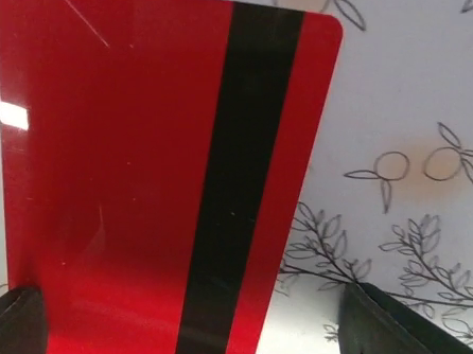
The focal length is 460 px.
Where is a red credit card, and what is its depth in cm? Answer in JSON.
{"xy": [162, 84], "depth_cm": 7.5}
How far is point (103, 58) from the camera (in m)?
0.07
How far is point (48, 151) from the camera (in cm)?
8.1
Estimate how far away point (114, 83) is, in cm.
7.5
